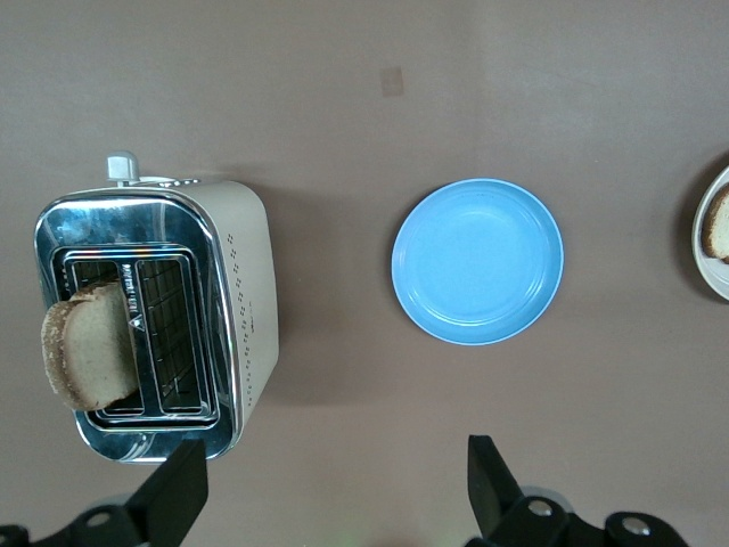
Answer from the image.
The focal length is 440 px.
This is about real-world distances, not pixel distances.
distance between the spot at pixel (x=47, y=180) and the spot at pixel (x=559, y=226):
60.8 cm.
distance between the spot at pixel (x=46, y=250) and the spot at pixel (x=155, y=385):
14.1 cm.
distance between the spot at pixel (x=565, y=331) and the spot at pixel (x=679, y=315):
14.3 cm.
